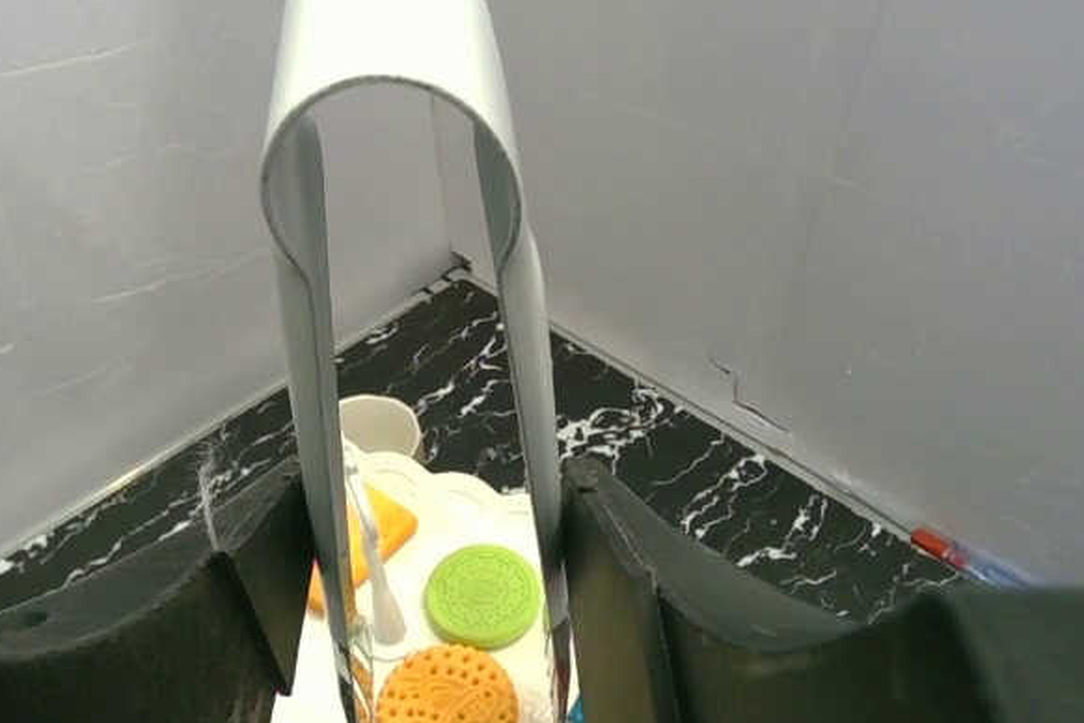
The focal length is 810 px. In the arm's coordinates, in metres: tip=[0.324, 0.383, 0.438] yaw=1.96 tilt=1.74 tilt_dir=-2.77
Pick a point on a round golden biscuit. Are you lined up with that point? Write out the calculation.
Round golden biscuit: pixel (447, 695)
Where the gripper would land, going straight down: (437, 474)
Gap right in the picture ≈ -0.014 m
Gap up in the picture ≈ 0.038 m (as if seen from straight overhead; perspective puts the point's pixel below the landing spot)
Picture right, in the arm's axes = (cos(yaw), sin(yaw)) = (cos(1.96), sin(1.96)) = (-0.379, 0.925)
Picture up, in the arm's axes = (-sin(yaw), cos(yaw)) = (-0.925, -0.379)
Move = gap right × picture right + gap up × picture up = -0.014 × (-0.379, 0.925) + 0.038 × (-0.925, -0.379) = (-0.030, -0.027) m
Target = tip + move = (0.324, 0.383) + (-0.030, -0.027) = (0.294, 0.356) m
Length of the move = √((-0.030)² + (-0.027)²) = 0.040 m
Lined up (within 0.02 m)? 0.040 ≥ 0.02, so no
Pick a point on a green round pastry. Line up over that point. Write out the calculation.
Green round pastry: pixel (481, 593)
Where the gripper would land, going straight down: (437, 474)
Gap right in the picture ≈ -0.002 m
Gap up in the picture ≈ 0.080 m (as if seen from straight overhead; perspective puts the point's pixel below the landing spot)
Picture right, in the arm's axes = (cos(yaw), sin(yaw)) = (cos(1.96), sin(1.96)) = (-0.379, 0.925)
Picture up, in the arm's axes = (-sin(yaw), cos(yaw)) = (-0.925, -0.379)
Move = gap right × picture right + gap up × picture up = -0.002 × (-0.379, 0.925) + 0.080 × (-0.925, -0.379) = (-0.073, -0.032) m
Target = tip + move = (0.324, 0.383) + (-0.073, -0.032) = (0.251, 0.351) m
Length of the move = √((-0.073)² + (-0.032)²) = 0.080 m
Lined up to begin with (within 0.02 m)? 0.080 ≥ 0.02, so no
